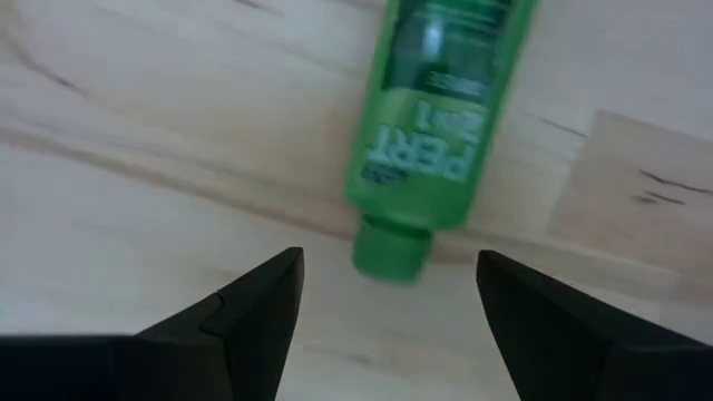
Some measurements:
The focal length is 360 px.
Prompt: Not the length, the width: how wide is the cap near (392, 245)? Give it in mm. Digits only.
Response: 22

